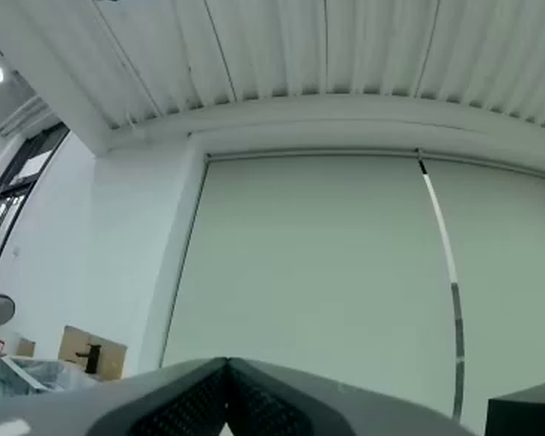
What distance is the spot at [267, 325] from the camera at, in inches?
45.6
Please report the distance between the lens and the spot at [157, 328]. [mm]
1080
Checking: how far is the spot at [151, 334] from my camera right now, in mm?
1024
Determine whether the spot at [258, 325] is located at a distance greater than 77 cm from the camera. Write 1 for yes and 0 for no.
1
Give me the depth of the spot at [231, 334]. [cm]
113.8
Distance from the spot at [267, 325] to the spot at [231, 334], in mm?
210
